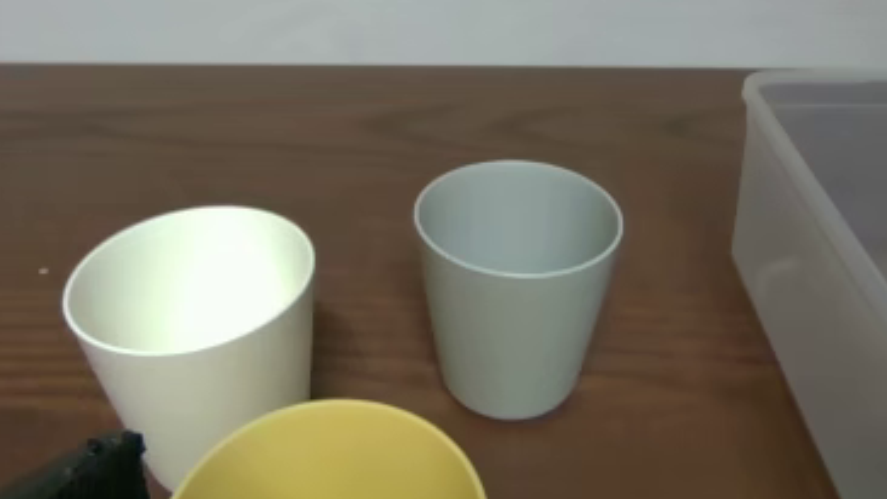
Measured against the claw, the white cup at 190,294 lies left.
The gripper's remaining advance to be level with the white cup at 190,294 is 6.9 in.
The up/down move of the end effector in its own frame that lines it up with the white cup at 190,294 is 3.6 in down.
